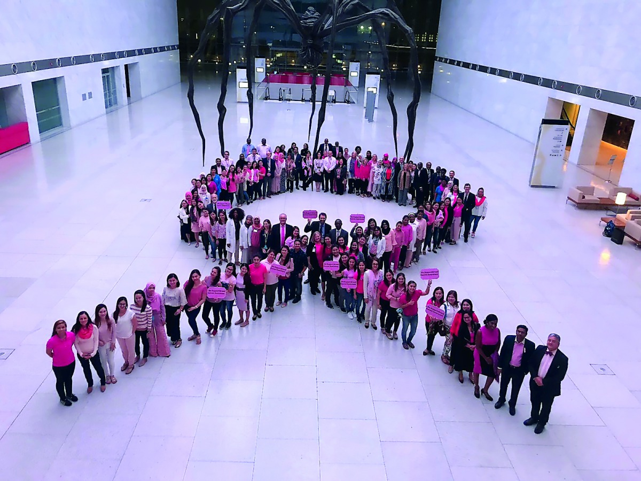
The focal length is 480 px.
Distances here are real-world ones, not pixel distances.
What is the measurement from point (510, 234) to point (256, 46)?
3858 cm

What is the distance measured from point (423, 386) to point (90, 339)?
439 centimetres

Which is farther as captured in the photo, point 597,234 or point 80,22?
point 80,22

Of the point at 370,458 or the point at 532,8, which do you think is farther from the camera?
the point at 532,8

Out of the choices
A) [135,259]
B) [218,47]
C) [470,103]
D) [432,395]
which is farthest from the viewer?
[218,47]

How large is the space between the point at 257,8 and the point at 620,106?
49.0 feet

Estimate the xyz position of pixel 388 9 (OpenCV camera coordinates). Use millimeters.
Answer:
(927, -3136, 6500)

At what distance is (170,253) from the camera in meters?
10.1

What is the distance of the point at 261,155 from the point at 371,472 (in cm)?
1085

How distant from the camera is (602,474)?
535 centimetres

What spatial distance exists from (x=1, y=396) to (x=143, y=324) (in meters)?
1.91

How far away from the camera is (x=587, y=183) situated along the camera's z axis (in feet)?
54.3

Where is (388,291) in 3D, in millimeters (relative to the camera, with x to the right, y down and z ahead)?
(1031, 773, 7234)

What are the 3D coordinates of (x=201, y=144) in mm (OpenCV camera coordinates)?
(-4729, -3798, 18922)

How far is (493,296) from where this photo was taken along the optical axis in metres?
9.02

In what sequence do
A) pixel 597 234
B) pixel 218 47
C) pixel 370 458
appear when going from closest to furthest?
pixel 370 458 → pixel 597 234 → pixel 218 47

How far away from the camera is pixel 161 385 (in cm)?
642

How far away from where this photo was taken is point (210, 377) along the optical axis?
663cm

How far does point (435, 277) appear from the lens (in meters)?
7.46

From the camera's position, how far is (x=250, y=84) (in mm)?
6332

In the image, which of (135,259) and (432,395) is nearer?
(432,395)

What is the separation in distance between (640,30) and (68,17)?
22.1 m

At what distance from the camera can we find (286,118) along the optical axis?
24781mm
